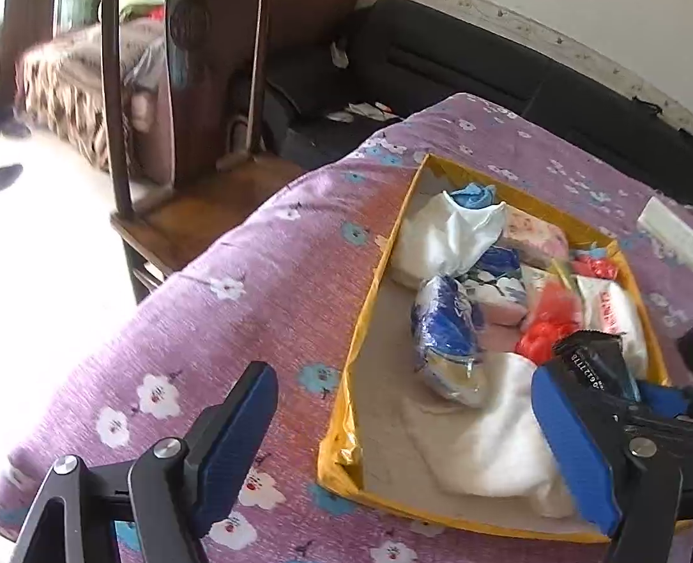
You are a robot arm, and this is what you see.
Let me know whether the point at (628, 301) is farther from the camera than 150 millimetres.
yes
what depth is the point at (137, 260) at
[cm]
Approximately 70 centimetres.
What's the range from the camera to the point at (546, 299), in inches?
Maybe 10 inches.
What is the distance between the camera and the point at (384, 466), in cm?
About 18 centimetres.
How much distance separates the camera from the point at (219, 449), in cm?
Its depth is about 8 centimetres.
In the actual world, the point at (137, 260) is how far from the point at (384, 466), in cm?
Looks like 69 centimetres.
